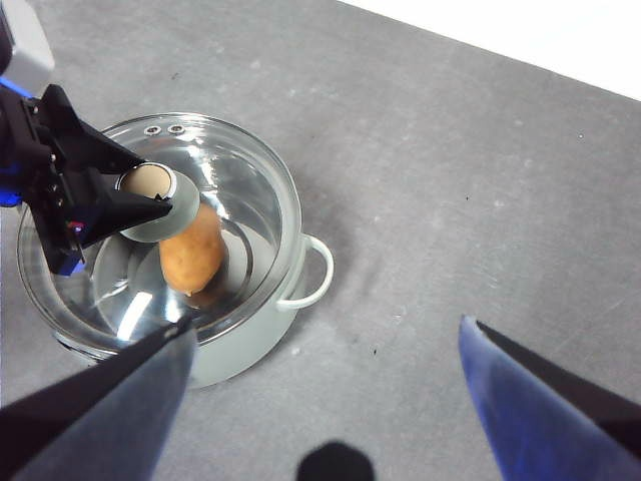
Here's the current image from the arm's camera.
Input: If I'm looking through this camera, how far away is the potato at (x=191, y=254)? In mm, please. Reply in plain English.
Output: It's about 419 mm away.
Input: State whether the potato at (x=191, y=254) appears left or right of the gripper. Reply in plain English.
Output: Hmm, left.
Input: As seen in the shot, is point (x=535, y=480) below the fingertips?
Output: Yes.
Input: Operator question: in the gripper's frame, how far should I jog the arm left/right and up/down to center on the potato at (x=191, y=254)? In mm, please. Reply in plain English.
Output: It's 126 mm left and 92 mm down in the gripper's frame.
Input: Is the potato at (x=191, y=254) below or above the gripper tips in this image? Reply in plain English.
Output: The potato at (x=191, y=254) appears above the gripper tips in the image.
